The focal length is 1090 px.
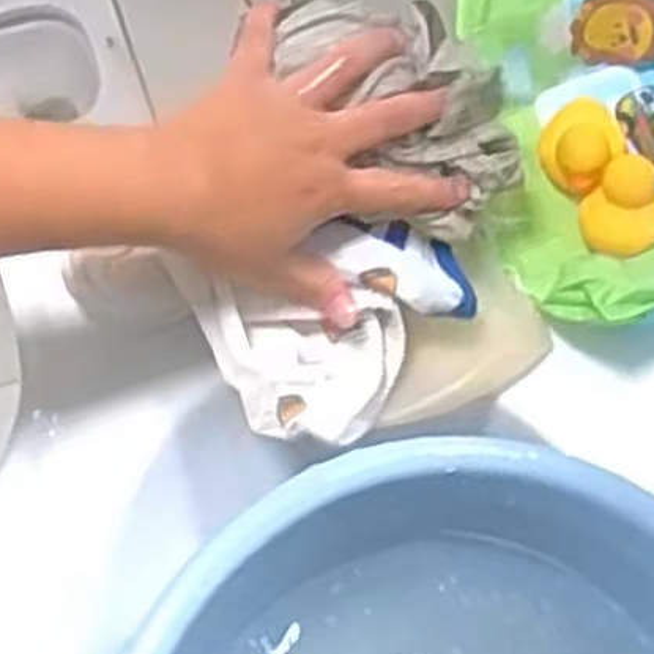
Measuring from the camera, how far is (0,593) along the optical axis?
1.791ft

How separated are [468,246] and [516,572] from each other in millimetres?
175

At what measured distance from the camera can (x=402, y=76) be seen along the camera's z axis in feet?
1.728

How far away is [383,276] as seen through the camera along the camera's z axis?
0.541 m

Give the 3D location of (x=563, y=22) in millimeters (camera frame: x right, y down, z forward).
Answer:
(131, -168, 604)

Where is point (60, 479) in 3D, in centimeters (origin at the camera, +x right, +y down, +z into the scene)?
(-13.8, 7.9, 56.6)

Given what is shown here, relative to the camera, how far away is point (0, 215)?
1.400 ft

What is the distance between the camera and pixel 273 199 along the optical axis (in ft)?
1.626

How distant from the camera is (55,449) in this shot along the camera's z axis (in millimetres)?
569

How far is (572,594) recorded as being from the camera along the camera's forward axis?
56.3cm

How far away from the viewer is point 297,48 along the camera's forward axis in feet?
1.699

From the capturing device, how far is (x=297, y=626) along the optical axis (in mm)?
552

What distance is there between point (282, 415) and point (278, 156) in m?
0.125

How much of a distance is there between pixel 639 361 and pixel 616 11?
0.194 meters

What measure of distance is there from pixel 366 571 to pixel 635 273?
0.677 feet

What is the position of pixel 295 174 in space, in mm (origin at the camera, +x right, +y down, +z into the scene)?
(-14, -69, 494)

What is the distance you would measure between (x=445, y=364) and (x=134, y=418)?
16.6 centimetres

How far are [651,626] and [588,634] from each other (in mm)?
32
